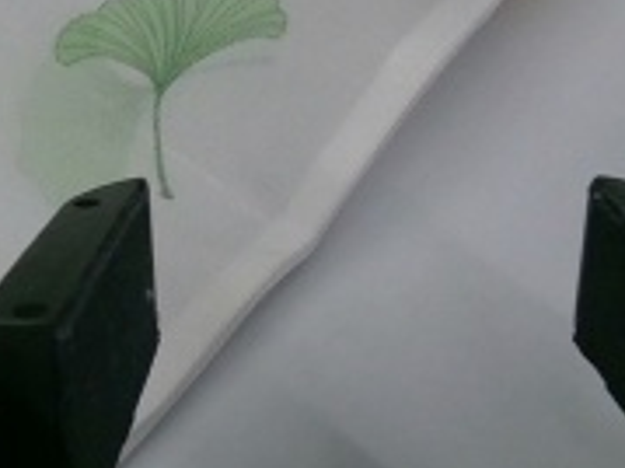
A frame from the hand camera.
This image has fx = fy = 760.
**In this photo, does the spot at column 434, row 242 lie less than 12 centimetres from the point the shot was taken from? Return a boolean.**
false

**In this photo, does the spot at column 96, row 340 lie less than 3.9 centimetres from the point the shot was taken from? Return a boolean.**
false

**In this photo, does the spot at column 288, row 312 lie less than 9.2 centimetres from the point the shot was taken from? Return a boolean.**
false

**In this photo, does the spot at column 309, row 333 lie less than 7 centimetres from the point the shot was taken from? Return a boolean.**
false

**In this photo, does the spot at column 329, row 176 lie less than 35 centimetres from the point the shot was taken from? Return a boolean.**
true

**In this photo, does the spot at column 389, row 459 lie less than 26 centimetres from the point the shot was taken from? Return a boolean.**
true

